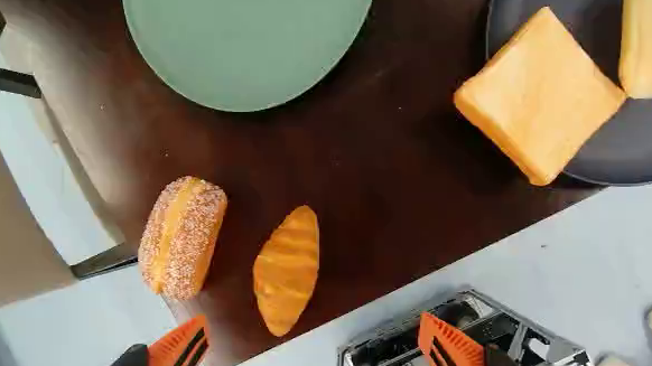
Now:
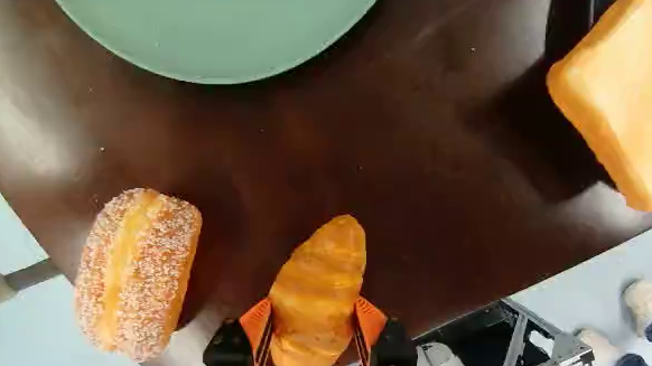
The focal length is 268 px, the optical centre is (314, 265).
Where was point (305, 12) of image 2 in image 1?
[297, 69]
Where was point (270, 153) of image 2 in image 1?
[275, 157]
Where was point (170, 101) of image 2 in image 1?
[212, 124]
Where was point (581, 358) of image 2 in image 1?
[576, 359]
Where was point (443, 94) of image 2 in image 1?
[391, 115]
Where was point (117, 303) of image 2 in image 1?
[168, 248]
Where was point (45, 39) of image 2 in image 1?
[137, 87]
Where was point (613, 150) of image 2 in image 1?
[505, 143]
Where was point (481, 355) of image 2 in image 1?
hidden
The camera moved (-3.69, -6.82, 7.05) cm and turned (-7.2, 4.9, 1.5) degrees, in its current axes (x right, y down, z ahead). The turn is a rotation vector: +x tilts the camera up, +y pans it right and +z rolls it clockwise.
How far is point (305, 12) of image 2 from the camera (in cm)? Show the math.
Same point in image 1: (297, 69)
Lens distortion: small
With the camera's turn undone = (297, 69) rotated by (7.2, -4.9, -1.5) degrees = (264, 10)
Shift in x = 264 - 305 = -41 px
Pixels from centre = 264 - 314 = -50 px
Depth = (focal length * move right - pixels from centre * move ahead) / shift = (268 * (-3.69) - (-50) * 7.05) / (-41) = (-988.92 - (-352.5)) / (-41) = -636.42 / (-41) = 15.5 cm
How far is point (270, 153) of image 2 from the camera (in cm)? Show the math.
Same point in image 1: (275, 157)
Lens distortion: small
With the camera's turn undone = (275, 157) rotated by (7.2, -4.9, -1.5) degrees = (244, 115)
Shift in y = 115 - 153 = -38 px
Pixels from centre = 115 - 265 = -150 px
Depth = (focal length * move down - pixels from centre * move ahead) / shift = (268 * (-6.82) - (-150) * 7.05) / (-38) = (-1827.76 - (-1057.5)) / (-38) = -770.26 / (-38) = 20.3 cm
